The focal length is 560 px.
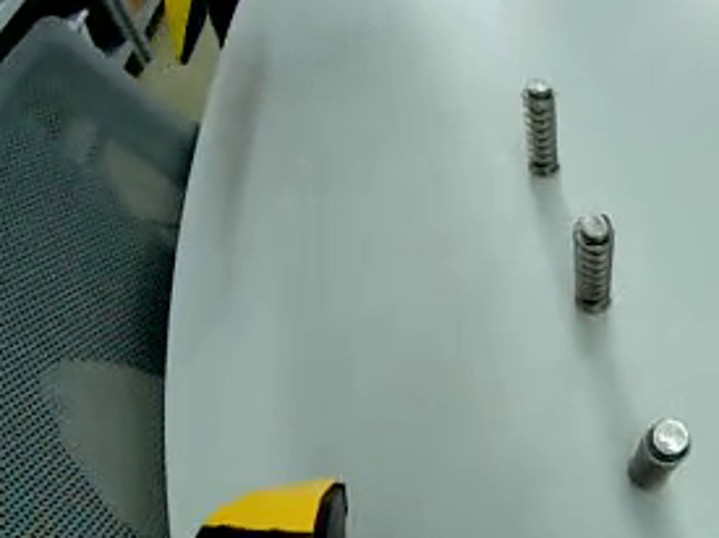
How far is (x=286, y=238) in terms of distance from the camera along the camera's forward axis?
29.8cm

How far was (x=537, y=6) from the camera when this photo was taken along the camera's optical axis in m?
0.347

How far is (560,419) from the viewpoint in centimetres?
20.3

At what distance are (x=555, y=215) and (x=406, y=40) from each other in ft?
0.613

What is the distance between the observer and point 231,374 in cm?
26.6

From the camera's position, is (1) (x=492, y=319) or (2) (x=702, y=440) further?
(1) (x=492, y=319)

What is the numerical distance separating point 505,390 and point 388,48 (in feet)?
0.834

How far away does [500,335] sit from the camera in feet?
0.755

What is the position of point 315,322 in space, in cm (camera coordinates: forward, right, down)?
(26.5, -2.2, 2.5)

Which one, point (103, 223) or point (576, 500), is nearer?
point (576, 500)

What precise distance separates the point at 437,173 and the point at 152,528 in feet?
0.810

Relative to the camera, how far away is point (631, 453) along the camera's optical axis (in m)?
0.186

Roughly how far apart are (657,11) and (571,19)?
0.207ft

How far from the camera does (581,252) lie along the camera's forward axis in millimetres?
196

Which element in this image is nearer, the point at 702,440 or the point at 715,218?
the point at 702,440

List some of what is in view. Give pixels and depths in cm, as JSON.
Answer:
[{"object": "metal pin", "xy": [660, 453], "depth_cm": 13.7}]

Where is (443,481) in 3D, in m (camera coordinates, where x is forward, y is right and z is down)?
(0.207, 0.029, 0.084)

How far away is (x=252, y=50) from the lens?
420 mm
